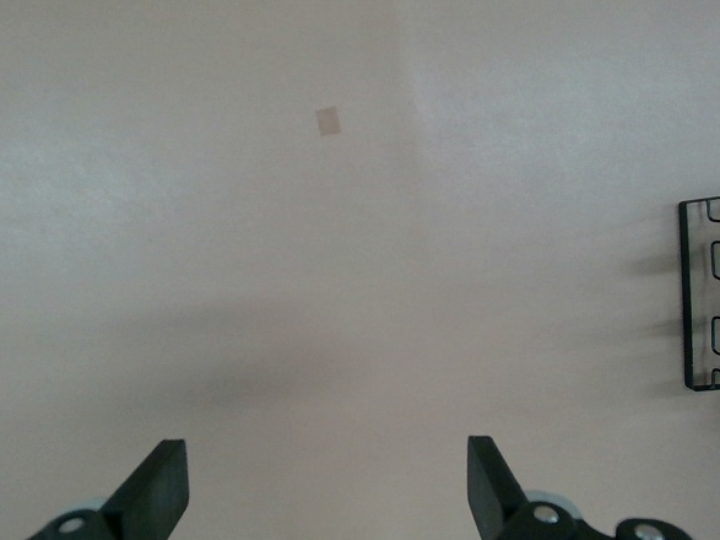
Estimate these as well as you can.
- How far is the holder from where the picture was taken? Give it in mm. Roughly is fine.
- Approximately 556 mm
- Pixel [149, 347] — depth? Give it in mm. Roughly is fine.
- Approximately 581 mm
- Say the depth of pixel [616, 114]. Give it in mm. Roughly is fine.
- Approximately 532 mm
